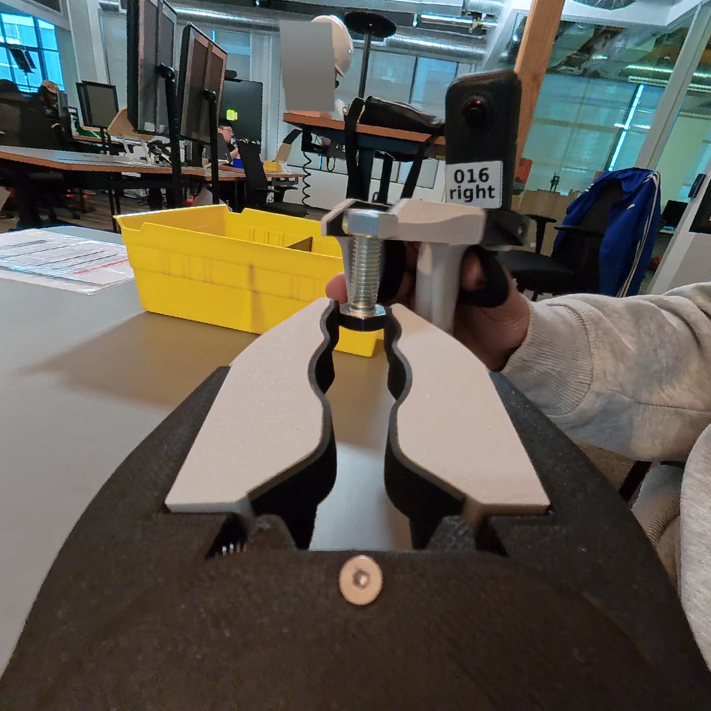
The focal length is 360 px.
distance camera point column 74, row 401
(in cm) 27.2 cm
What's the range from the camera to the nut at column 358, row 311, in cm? 12.8 cm
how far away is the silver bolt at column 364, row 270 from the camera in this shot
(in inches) 4.8 in
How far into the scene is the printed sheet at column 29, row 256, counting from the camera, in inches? 20.7 in
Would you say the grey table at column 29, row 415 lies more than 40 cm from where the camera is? no
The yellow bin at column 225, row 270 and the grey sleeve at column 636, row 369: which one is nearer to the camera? the grey sleeve
